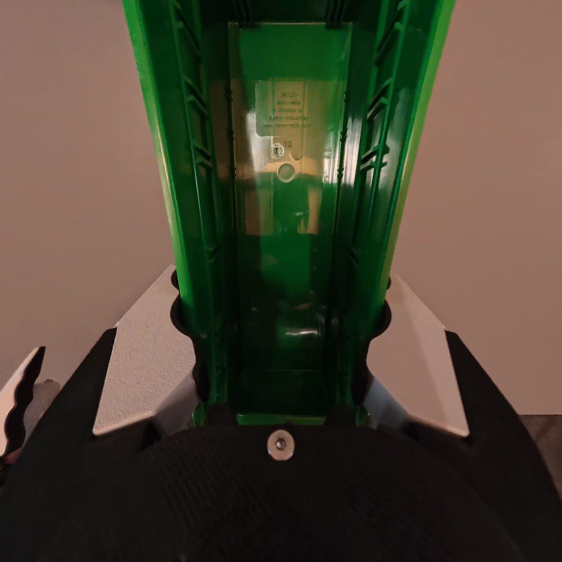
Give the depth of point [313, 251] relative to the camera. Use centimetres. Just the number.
16.8
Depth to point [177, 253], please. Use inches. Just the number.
3.6
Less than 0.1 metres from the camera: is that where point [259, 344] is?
no
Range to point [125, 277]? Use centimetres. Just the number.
30.8
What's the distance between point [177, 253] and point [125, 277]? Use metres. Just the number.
0.270
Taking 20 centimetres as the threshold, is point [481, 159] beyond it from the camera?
yes
